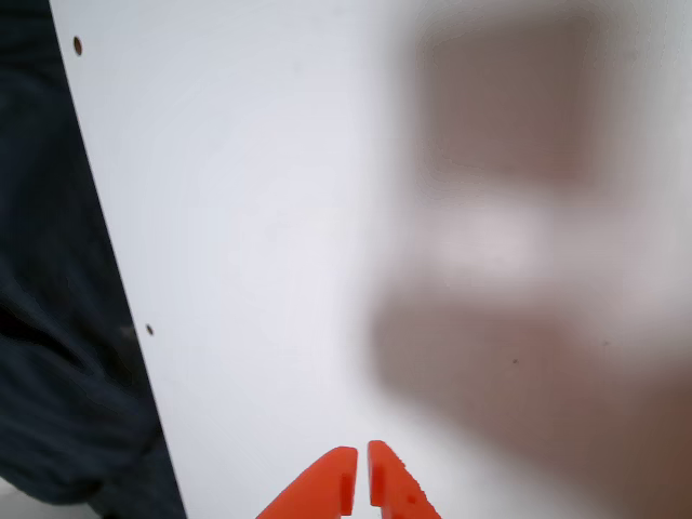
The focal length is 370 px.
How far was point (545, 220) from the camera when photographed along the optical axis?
3.92 inches

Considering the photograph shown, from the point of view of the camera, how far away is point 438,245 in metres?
0.118

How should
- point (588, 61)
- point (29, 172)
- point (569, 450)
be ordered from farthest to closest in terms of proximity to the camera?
point (29, 172) > point (569, 450) > point (588, 61)

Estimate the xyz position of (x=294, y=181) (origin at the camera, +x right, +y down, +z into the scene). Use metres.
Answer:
(-0.018, -0.031, 0.139)

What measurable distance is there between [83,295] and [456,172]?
0.363m

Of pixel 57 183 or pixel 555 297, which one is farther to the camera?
pixel 57 183

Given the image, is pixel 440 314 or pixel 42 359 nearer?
pixel 440 314

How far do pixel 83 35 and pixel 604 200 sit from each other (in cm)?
22.3

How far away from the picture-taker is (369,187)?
0.405 ft

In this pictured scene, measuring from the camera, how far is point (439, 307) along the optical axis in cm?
12.5

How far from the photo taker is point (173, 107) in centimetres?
15.9

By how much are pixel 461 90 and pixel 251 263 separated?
10.9cm

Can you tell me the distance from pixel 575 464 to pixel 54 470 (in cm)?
62.2

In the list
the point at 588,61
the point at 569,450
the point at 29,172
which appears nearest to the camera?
the point at 588,61

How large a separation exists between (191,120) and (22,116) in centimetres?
21.8

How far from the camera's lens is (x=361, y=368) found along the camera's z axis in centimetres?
15.4

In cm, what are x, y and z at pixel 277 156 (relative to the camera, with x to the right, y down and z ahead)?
(-2.5, -4.0, 13.9)

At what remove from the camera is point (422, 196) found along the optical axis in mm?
115

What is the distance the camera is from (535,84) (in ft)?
0.296

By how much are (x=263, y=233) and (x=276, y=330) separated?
4.8cm

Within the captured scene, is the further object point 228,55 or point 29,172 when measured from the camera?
point 29,172

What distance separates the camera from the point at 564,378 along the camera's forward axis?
0.366ft

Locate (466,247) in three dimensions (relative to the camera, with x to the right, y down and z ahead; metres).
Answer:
(0.037, -0.005, 0.113)
